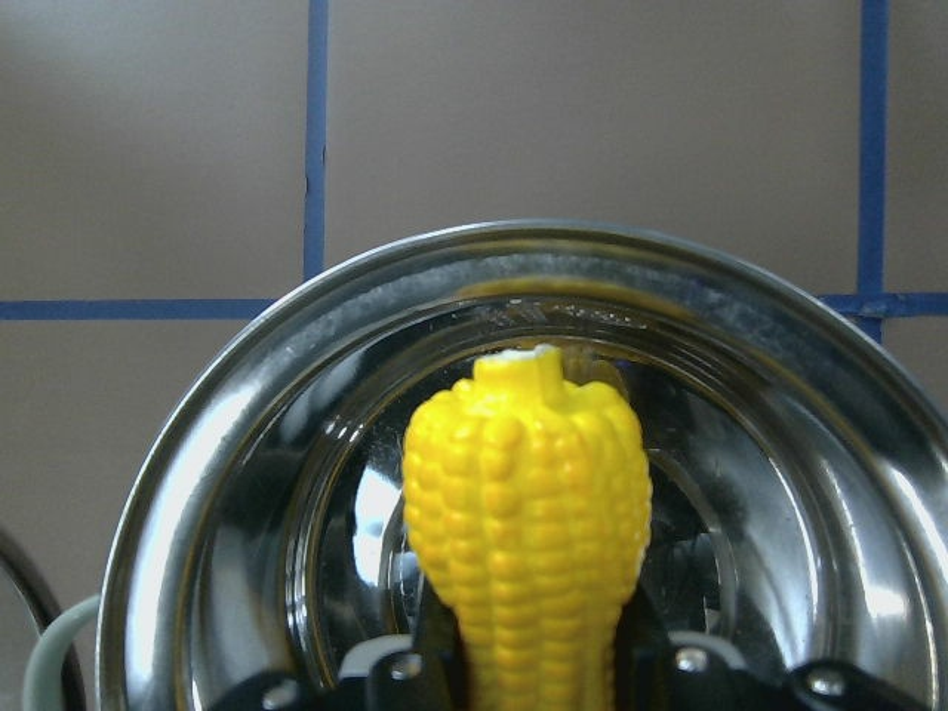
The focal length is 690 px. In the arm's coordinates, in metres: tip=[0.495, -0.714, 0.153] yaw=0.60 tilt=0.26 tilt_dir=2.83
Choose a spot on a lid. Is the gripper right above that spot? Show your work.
Lid: pixel (797, 452)
Going straight down, the gripper lands at: (528, 605)
Gap right in the picture ≈ 0.072 m
Gap up in the picture ≈ 0.033 m
Picture right, in the arm's axes = (cos(yaw), sin(yaw)) = (cos(0.60), sin(0.60)) = (0.825, 0.565)
Picture up, in the arm's axes = (-sin(yaw), cos(yaw)) = (-0.565, 0.825)
Move = gap right × picture right + gap up × picture up = 0.072 × (0.825, 0.565) + 0.033 × (-0.565, 0.825) = (0.041, 0.068) m
Target = tip + move = (0.495, -0.714) + (0.041, 0.068) = (0.536, -0.646) m
Distance to move = √(0.041² + 0.068²) = 0.079 m
Lined up (within 0.02 m)? 0.079 ≥ 0.02, so no
